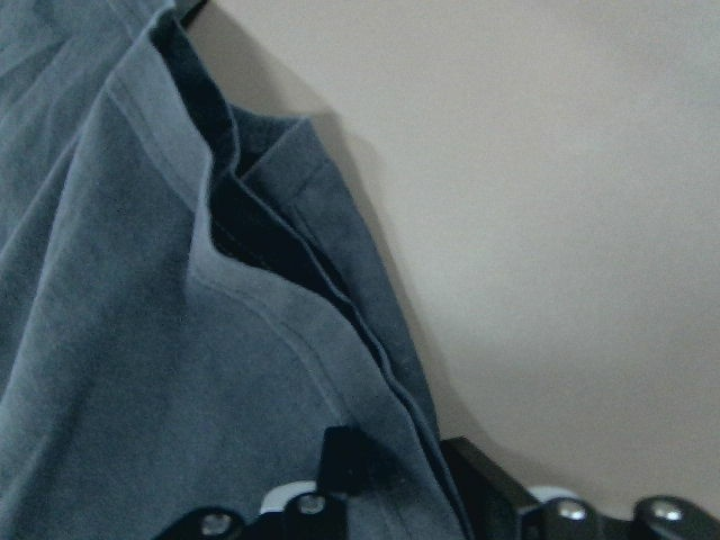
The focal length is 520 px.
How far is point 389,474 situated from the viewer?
145 mm

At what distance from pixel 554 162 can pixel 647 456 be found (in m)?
0.082

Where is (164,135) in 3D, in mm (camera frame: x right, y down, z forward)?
(-67, -45, 178)

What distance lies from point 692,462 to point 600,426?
22 mm

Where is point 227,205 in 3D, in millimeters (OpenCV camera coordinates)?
(-45, -21, 174)

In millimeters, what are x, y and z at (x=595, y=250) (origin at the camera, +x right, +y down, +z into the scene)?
(64, -5, 143)

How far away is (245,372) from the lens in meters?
0.167

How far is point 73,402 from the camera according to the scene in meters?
0.174

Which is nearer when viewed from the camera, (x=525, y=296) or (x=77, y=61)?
(x=525, y=296)

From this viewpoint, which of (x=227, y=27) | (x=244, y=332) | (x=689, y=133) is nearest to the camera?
(x=689, y=133)

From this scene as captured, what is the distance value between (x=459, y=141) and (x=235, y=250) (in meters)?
0.080

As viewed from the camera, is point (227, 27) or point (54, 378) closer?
point (54, 378)

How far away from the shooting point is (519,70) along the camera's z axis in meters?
0.157

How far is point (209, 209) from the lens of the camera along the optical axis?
0.172 metres

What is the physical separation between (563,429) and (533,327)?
2.8 cm

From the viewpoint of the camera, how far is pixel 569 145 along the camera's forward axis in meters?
0.148

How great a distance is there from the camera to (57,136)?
20.8 centimetres

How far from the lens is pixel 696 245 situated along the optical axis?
0.133 m

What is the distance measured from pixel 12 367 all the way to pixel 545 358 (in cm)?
18.8

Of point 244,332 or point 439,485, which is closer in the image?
point 439,485

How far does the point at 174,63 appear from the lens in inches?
7.66

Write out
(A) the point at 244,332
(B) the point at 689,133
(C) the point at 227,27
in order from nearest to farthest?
1. (B) the point at 689,133
2. (A) the point at 244,332
3. (C) the point at 227,27

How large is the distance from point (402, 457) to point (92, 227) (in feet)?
0.422
